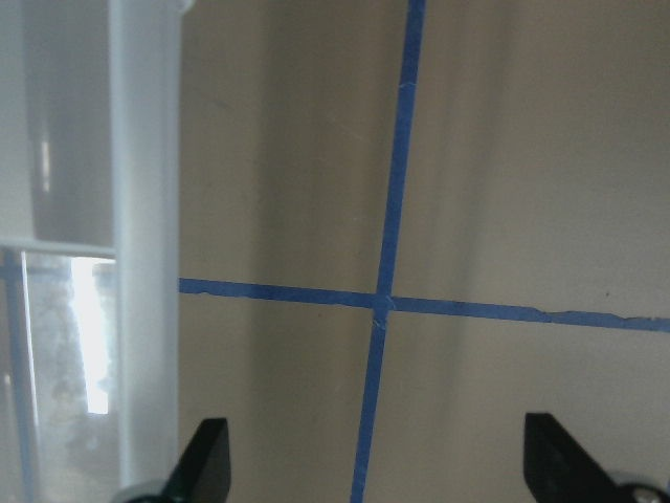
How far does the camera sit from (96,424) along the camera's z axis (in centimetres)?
33.8

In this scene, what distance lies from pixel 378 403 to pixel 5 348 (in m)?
0.253

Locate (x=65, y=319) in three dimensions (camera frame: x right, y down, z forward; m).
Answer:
(-0.177, 0.044, 0.317)

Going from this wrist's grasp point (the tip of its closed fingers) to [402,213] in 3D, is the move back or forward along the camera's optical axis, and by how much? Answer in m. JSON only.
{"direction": "forward", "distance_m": 0.147}

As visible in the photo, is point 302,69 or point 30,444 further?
point 30,444

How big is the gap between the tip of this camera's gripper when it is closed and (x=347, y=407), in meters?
0.188

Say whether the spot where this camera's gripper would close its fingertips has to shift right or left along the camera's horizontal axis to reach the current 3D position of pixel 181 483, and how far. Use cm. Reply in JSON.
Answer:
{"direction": "left", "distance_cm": 4.7}

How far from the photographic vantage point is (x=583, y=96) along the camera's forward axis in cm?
29.2

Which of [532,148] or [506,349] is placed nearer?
[532,148]

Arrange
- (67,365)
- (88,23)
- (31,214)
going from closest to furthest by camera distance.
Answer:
(88,23), (31,214), (67,365)

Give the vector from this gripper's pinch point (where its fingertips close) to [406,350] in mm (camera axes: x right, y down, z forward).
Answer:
(36, 10, 171)

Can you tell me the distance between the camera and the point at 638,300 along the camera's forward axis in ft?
1.074

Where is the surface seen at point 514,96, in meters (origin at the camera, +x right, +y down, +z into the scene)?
(0.106, -0.092, 0.291)

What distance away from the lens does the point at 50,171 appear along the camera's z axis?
0.961 feet

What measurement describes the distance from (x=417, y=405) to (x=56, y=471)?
0.262 m

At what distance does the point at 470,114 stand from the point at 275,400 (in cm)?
22.7

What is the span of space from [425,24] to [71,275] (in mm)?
265

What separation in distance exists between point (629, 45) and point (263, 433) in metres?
0.341

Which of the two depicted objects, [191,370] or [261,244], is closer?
[261,244]

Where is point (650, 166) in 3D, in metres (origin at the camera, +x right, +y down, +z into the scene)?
(0.197, -0.054, 0.304)

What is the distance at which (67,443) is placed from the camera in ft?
1.119

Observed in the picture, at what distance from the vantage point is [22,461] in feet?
1.127

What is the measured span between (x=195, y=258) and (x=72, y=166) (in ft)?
0.296

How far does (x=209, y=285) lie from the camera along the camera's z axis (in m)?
0.315

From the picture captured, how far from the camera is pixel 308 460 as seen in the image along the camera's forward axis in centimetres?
35.1

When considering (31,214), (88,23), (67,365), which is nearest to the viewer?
(88,23)

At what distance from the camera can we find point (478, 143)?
29.7 centimetres
